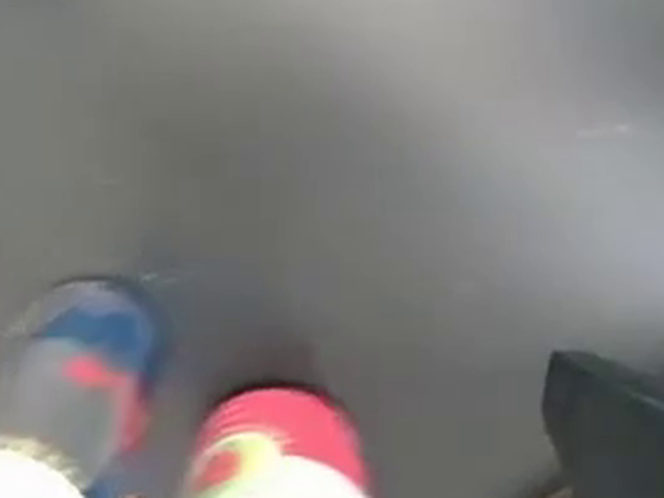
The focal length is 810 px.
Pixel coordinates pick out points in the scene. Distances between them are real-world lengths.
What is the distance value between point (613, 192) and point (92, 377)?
19.0 cm

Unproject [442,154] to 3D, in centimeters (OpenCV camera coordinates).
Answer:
(3.7, -3.3, 29.6)

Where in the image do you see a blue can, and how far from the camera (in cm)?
(83, 365), 23.5 cm

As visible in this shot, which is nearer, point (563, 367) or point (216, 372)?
point (563, 367)

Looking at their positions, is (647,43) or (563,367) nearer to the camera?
(563,367)

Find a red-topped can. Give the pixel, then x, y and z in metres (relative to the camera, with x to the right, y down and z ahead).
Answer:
(271, 464), at (-0.019, 0.067, 0.252)

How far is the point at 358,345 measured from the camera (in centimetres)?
31.3

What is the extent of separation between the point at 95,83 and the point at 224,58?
4.8cm

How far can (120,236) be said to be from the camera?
0.973 feet

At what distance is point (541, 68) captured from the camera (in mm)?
290

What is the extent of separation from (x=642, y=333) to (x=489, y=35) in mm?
121

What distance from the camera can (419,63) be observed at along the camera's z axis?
28.7 centimetres

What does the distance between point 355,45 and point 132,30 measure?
79 millimetres

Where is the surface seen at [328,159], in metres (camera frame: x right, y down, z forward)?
(-0.002, -0.032, 0.294)

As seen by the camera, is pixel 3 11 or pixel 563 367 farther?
pixel 3 11

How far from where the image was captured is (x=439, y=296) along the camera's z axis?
0.31m

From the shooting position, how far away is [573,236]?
0.30m

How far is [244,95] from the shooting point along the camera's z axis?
0.29m

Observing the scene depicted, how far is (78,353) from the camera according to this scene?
0.24m
